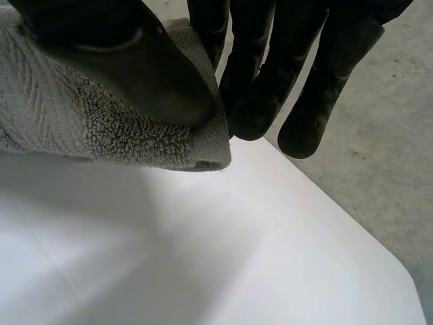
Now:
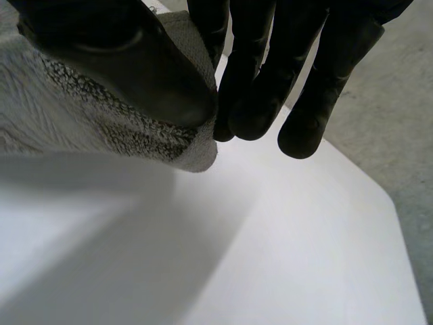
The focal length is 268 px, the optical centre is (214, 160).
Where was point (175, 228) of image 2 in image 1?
[134, 297]
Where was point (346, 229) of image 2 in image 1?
[354, 311]
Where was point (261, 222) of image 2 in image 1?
[246, 295]
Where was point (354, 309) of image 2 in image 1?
out of view
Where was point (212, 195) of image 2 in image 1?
[190, 257]
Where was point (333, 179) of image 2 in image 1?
[340, 247]
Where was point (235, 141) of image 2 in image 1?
[229, 196]
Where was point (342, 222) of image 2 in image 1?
[349, 301]
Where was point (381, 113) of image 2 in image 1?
[394, 177]
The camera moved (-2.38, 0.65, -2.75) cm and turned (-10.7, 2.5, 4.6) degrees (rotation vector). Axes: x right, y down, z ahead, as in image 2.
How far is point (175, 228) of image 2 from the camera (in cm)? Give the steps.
Match in image 1: (134, 297)
Lens distortion: small
Corrected for the turn = (134, 297) rotated by (10.7, -2.5, -4.6) degrees = (136, 246)
Parallax in x = 136 - 175 = -39 px
Pixels from centre = 136 - 214 = -78 px
Depth = (focal length · move right - pixels from centre · move ahead) / parallax = (268 · (-2.38) - (-78) · (-2.75)) / (-39) = (-637.84 - 214.5) / (-39) = -852.34 / (-39) = 21.9 cm
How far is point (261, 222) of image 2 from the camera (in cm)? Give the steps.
Match in image 1: (246, 295)
Lens distortion: small
Corrected for the turn = (246, 295) rotated by (10.7, -2.5, -4.6) degrees = (240, 234)
Parallax in x = 240 - 261 = -21 px
Pixels from centre = 240 - 214 = 26 px
Depth = (focal length · move right - pixels from centre · move ahead) / parallax = (268 · (-2.38) - 26 · (-2.75)) / (-21) = (-637.84 - (-71.5)) / (-21) = -566.34 / (-21) = 27.0 cm
